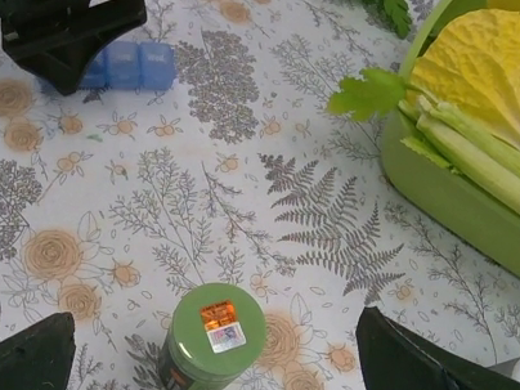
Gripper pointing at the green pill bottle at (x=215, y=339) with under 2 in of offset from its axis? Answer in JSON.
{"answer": false}

